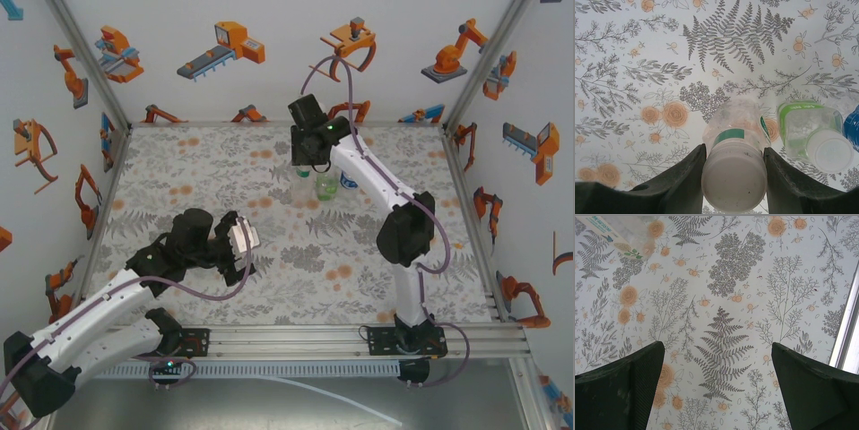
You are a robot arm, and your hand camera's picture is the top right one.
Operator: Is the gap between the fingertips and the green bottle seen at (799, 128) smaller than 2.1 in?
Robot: no
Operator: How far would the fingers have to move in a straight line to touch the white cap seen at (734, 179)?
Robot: ~3.2 cm
